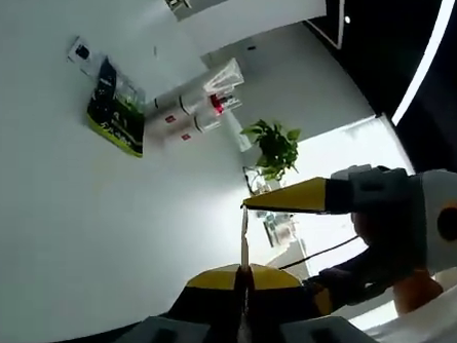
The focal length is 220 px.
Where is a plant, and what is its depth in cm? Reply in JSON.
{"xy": [278, 147], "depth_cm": 126.5}
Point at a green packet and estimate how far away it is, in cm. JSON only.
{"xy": [114, 111], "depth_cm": 26.7}
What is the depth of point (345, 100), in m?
2.93
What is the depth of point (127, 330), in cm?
14.7
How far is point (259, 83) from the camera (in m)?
3.18
